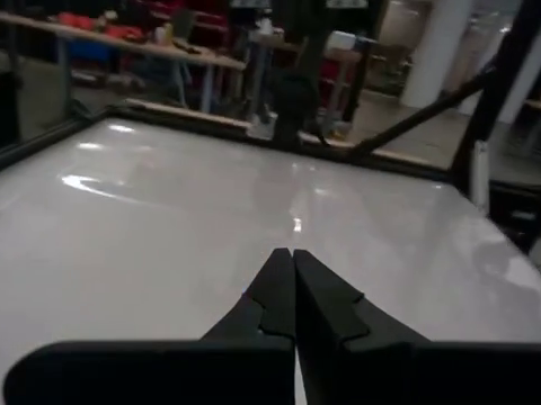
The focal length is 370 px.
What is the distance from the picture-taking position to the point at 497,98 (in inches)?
26.93

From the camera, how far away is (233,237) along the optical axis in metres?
0.43

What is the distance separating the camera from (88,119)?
2.185 feet

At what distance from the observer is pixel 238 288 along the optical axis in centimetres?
35.0

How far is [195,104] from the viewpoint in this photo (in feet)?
10.99

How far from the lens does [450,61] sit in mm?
5081

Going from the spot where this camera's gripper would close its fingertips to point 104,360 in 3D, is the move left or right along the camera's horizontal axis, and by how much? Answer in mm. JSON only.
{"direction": "left", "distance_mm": 24}

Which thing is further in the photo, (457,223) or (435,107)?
(435,107)

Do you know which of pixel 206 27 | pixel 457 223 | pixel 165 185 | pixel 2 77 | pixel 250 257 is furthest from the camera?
pixel 206 27

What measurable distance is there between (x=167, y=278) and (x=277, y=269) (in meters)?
0.28

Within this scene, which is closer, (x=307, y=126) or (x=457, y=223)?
(x=457, y=223)

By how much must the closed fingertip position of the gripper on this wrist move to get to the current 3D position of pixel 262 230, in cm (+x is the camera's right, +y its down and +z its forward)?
(-1.9, 1.4, 34.6)

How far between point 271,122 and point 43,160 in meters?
0.47

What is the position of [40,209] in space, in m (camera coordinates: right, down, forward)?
(-0.259, 0.008, 0.401)

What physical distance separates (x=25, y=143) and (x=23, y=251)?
260mm

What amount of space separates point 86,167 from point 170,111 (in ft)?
1.05

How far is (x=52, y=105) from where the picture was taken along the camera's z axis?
330.1 cm

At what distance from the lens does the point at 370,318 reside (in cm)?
6.6

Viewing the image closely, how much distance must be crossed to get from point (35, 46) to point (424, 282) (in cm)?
516.5

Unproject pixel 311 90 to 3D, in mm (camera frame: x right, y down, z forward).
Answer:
(77, -209, 685)

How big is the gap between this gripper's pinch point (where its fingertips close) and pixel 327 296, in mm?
35

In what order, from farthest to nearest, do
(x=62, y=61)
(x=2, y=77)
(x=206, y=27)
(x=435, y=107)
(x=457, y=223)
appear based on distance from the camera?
1. (x=206, y=27)
2. (x=62, y=61)
3. (x=2, y=77)
4. (x=435, y=107)
5. (x=457, y=223)

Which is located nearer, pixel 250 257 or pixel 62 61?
pixel 250 257

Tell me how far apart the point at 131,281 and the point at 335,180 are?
0.42 metres

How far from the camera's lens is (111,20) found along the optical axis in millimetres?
2958

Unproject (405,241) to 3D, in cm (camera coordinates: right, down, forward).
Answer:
(18.3, 5.3, 50.0)

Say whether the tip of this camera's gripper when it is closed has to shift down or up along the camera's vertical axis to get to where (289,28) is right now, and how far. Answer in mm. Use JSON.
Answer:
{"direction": "up", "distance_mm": 239}
